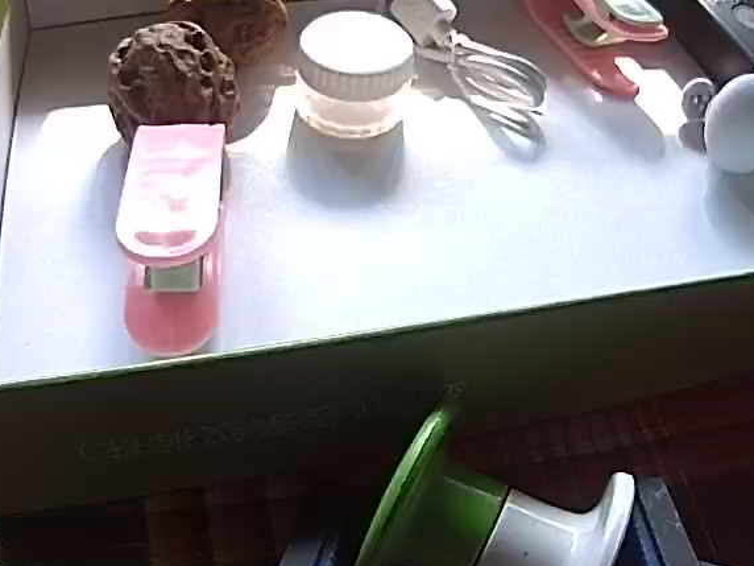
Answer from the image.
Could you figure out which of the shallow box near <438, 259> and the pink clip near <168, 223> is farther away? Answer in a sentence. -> Of the shallow box near <438, 259> and the pink clip near <168, 223>, the one sitting further away is the shallow box.
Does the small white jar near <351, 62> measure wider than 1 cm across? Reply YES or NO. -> YES.
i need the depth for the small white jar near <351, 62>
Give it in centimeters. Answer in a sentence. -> From where the picture was taken, the small white jar near <351, 62> is about 17.5 cm away.
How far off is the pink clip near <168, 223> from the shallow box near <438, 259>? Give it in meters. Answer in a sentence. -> From the shallow box near <438, 259> to the pink clip near <168, 223> it is 0.060 m.
